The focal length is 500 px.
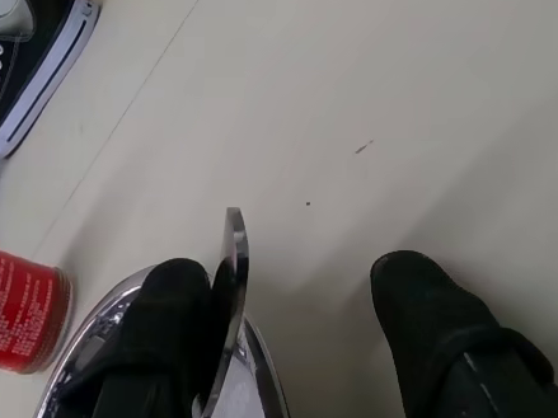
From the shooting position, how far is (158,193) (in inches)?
8.72

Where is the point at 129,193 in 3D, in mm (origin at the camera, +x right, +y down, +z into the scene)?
(-74, -7, 247)

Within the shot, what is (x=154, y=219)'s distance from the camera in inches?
8.45

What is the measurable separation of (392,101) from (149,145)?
150mm

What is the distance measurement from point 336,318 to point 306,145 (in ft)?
0.190

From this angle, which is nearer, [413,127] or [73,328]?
[413,127]

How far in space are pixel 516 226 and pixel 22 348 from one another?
0.221 metres

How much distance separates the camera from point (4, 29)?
492mm

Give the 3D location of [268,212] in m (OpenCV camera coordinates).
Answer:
(-0.003, 0.001, 0.152)

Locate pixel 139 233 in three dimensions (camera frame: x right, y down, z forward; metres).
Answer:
(-0.062, 0.011, 0.220)

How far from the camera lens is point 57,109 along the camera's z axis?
45.6cm

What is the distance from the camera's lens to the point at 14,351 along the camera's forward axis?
0.227 metres

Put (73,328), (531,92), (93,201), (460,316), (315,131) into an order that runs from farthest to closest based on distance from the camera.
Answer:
(93,201), (73,328), (315,131), (531,92), (460,316)

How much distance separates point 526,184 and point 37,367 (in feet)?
0.766

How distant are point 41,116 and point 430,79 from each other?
18.91 inches

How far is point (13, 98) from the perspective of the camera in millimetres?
509

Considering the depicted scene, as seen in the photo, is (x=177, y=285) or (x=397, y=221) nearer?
(x=177, y=285)

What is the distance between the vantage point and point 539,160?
100 millimetres

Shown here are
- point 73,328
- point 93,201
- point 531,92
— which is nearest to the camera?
point 531,92

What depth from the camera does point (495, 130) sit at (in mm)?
109

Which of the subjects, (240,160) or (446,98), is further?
(240,160)

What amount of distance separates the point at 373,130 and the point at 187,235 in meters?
0.084

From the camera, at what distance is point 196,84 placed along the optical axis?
23.6 centimetres
